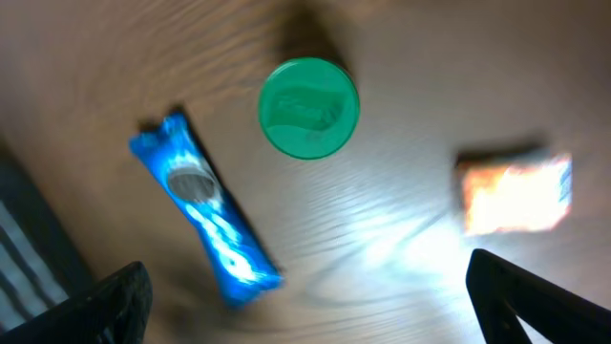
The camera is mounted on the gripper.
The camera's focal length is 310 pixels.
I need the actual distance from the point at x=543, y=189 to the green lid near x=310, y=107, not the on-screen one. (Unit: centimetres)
19.8 cm
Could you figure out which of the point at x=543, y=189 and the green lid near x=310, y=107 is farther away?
the point at x=543, y=189
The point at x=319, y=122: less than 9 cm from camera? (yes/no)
no
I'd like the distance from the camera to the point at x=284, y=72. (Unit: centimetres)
19.1 cm
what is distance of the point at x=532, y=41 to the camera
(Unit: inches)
9.4 in
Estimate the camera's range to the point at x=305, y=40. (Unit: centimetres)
26.4 cm
